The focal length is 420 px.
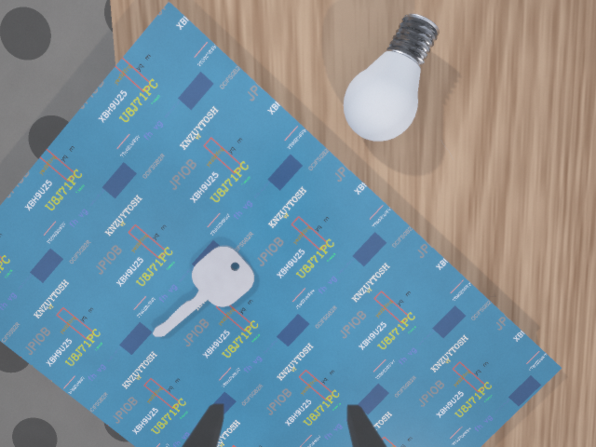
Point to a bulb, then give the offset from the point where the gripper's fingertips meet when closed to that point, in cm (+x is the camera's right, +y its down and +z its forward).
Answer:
(391,83), offset (4.0, -10.1, 6.3)

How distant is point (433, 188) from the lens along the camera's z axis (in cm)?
20.2

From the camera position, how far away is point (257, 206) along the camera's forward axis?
18.8 centimetres

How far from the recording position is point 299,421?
0.664 feet

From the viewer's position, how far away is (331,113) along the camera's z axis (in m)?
0.20

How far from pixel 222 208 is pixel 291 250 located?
37 mm

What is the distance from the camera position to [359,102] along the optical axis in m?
0.17

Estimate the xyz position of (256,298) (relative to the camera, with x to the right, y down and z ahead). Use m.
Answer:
(-0.019, 0.034, 0.194)

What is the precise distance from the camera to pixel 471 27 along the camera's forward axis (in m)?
0.19

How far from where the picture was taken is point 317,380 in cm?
20.0

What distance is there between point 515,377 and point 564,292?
4.9 centimetres

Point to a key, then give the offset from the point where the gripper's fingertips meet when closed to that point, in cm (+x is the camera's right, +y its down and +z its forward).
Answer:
(213, 284), offset (-3.5, -1.9, 8.6)

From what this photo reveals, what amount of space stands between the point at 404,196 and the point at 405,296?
0.05 meters

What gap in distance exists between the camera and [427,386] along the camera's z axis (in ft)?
0.66

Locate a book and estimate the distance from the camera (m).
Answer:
(305, 243), 0.191 m

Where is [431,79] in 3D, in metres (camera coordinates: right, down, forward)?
(0.061, -0.066, 0.195)

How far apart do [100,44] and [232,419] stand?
0.18 m
